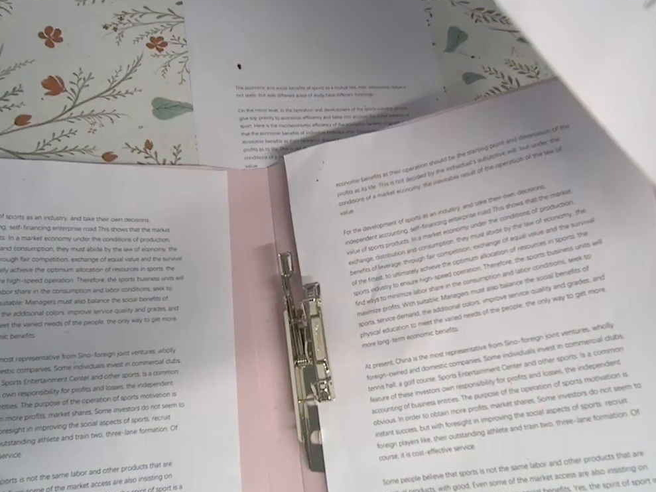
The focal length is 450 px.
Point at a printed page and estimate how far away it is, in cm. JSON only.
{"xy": [526, 409], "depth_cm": 25.1}
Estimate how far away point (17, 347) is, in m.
0.269
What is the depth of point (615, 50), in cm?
13.1
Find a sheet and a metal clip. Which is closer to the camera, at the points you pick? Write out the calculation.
Sheet: at (305, 22), depth ≈ 37.3 cm
Metal clip: at (305, 326), depth ≈ 29.0 cm
Comparison: 29.0 < 37.3
Closer: metal clip
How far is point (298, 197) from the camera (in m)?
0.306
